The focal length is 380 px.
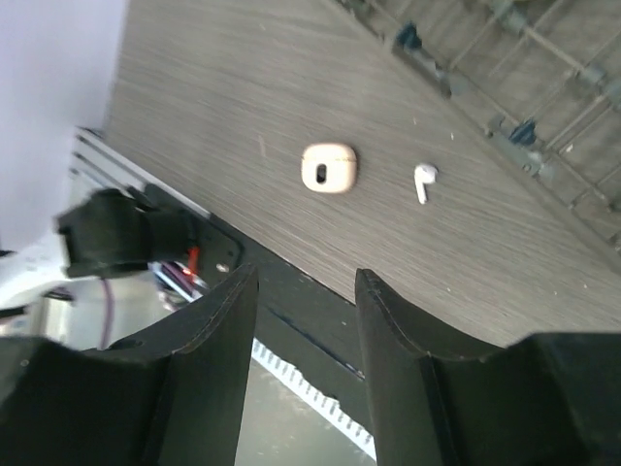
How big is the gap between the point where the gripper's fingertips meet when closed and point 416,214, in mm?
199

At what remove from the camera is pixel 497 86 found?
28.1cm

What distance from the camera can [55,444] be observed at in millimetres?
40

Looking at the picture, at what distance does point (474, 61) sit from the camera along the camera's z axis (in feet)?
0.937

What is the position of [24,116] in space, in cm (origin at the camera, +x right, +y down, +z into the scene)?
(-42.4, -17.2, 55.5)

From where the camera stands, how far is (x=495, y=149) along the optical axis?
213 mm

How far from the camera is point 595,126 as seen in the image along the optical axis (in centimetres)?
25.1

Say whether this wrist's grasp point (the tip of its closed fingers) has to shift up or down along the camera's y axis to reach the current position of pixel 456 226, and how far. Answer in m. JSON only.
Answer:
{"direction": "up", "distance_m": 0.023}

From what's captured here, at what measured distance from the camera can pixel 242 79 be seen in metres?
0.420

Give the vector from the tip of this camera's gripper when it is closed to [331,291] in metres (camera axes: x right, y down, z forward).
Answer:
(0.022, 0.040, 0.227)

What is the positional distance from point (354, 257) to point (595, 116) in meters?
0.210

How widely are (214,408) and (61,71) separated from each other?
0.653 metres

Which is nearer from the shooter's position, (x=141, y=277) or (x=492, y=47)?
(x=492, y=47)

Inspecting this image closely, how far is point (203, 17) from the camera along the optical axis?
44.7 centimetres

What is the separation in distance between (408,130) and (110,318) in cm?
56.0

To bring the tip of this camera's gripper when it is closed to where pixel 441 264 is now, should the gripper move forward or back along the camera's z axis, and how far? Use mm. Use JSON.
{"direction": "forward", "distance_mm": 166}

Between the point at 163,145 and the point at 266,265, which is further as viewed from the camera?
the point at 163,145

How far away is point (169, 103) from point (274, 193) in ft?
0.693

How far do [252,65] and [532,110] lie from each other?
279 millimetres

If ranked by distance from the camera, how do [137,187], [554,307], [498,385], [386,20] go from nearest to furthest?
1. [498,385]
2. [554,307]
3. [386,20]
4. [137,187]

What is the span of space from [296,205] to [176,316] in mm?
301

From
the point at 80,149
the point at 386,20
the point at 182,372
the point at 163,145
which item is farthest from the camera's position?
the point at 80,149

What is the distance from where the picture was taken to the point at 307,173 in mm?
355

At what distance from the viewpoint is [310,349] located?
0.393 metres

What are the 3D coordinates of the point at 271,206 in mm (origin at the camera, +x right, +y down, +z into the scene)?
(-44, -28, 412)

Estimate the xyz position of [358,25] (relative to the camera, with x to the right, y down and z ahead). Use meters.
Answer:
(0.042, -0.186, 0.339)

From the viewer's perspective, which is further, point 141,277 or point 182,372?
point 141,277
